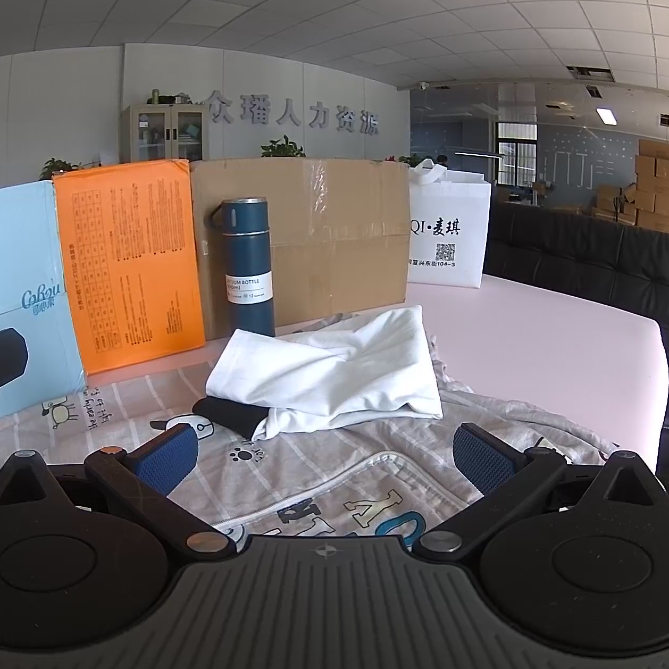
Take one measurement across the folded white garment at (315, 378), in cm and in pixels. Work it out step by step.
Real size ~ 23.6 cm
Edges: (207, 394), (431, 361)
Apparent size = sqrt((431 - 207)**2 + (394 - 361)**2) = 226 px
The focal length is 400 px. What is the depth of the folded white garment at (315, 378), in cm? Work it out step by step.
Distance from the camera = focal length * real size / apparent size = 400 * 23.6 / 226 = 41.8 cm
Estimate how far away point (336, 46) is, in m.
3.765
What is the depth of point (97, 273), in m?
0.481
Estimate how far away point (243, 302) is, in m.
0.555
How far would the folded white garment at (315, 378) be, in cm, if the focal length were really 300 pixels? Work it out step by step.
Distance from the camera = focal length * real size / apparent size = 300 * 23.6 / 226 = 31.3 cm
